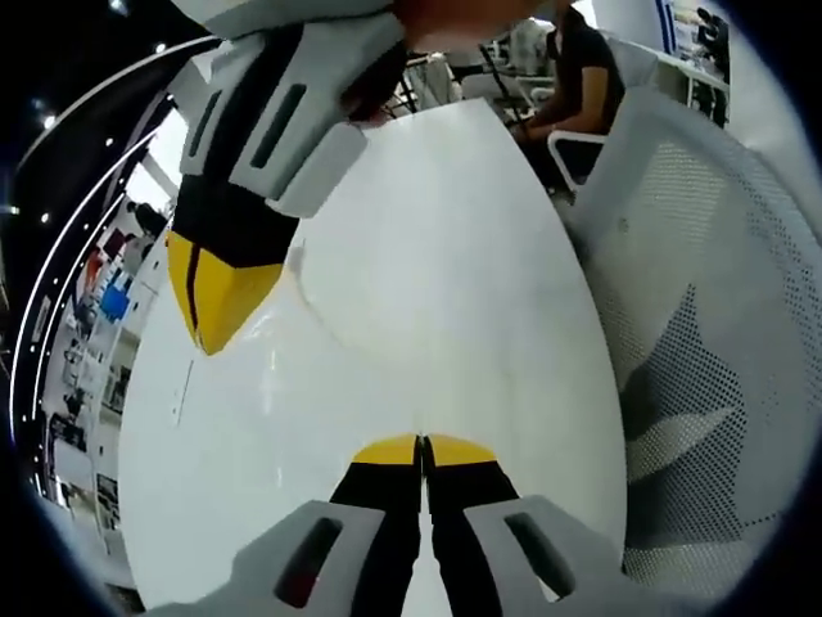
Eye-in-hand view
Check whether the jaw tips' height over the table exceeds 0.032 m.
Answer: yes
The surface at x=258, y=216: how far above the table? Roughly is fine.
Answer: around 0.17 m
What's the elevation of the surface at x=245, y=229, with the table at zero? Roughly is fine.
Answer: around 0.17 m
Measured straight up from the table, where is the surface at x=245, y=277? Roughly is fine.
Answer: around 0.16 m
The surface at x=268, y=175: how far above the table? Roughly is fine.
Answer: around 0.18 m
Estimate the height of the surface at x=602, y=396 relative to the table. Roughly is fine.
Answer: around 0.00 m
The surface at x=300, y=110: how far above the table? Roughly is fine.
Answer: around 0.19 m
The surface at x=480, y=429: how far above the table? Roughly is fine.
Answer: around 0.00 m
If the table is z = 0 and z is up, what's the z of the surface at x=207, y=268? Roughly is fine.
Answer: around 0.17 m
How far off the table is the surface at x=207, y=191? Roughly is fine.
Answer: around 0.19 m
